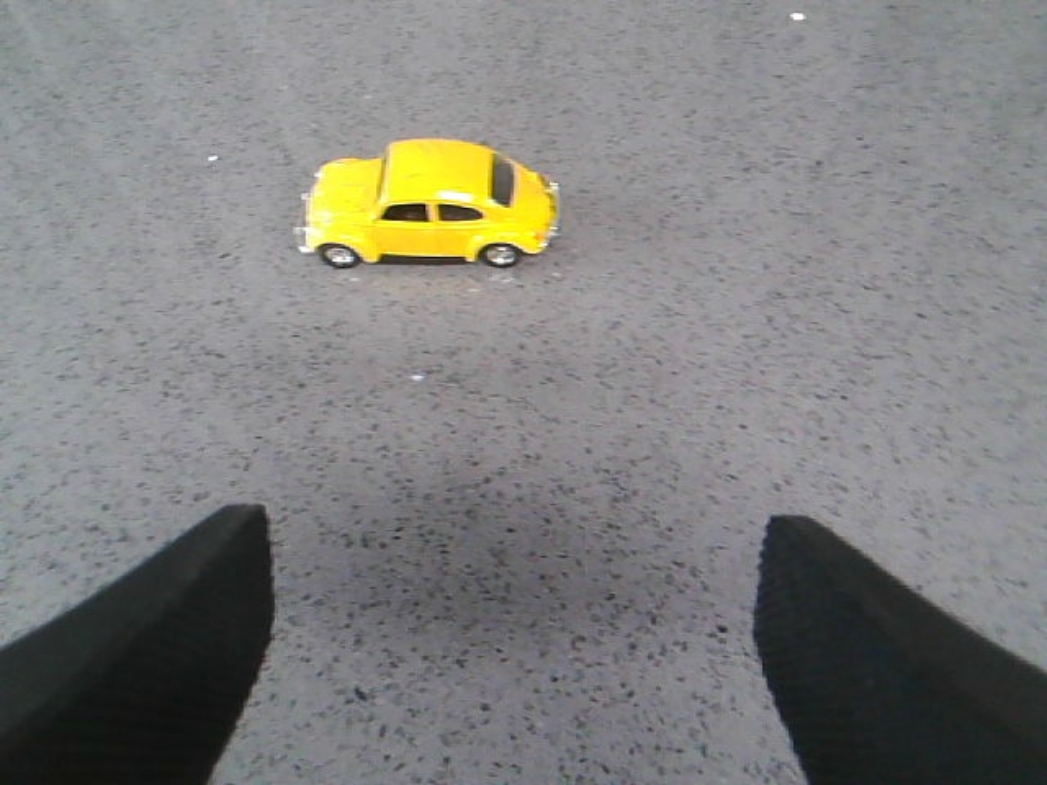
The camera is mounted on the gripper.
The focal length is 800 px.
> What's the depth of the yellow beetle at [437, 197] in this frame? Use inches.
12.4 inches
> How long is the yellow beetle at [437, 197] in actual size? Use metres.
0.106 metres
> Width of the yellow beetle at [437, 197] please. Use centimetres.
4.6 centimetres
